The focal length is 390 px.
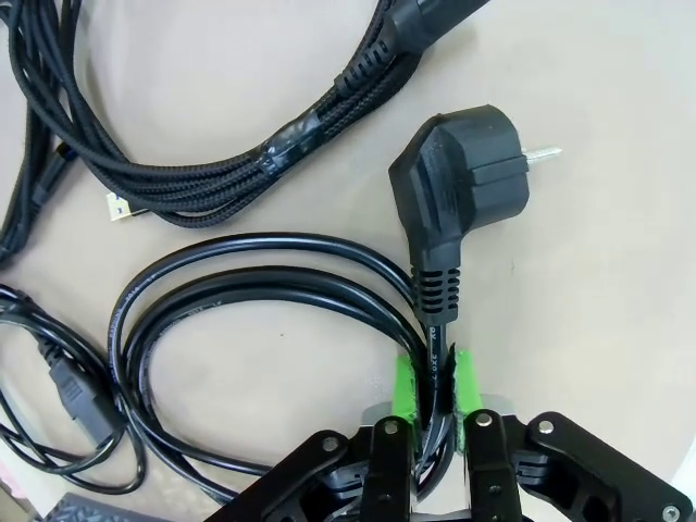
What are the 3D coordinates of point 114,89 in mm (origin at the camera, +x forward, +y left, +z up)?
(136, 101, 76)

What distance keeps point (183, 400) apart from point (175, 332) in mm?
42

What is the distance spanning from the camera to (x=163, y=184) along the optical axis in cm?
13.5

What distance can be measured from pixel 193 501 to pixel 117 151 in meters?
0.218

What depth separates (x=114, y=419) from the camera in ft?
0.511

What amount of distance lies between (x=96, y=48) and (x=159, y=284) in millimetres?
113

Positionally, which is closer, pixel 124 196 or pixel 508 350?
pixel 124 196

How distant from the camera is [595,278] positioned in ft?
0.490

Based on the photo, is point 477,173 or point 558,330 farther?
point 558,330

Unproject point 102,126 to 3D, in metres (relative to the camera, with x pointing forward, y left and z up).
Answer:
(0.134, 0.103, 0.058)

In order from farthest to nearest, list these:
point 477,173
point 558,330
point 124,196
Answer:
point 558,330, point 124,196, point 477,173

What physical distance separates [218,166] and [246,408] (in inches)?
4.61

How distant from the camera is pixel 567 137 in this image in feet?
0.433

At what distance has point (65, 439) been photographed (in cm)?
21.2

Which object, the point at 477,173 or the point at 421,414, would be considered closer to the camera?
the point at 477,173

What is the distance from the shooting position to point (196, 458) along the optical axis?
18.3cm

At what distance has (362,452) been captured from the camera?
0.095m

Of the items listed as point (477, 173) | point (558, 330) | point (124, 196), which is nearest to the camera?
point (477, 173)

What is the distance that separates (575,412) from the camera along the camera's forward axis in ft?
0.567

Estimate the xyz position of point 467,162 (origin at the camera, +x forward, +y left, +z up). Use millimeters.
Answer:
(105, -33, 29)

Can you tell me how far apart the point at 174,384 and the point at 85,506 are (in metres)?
0.191

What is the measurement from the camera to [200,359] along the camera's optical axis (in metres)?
0.175

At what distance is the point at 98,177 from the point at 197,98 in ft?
0.166
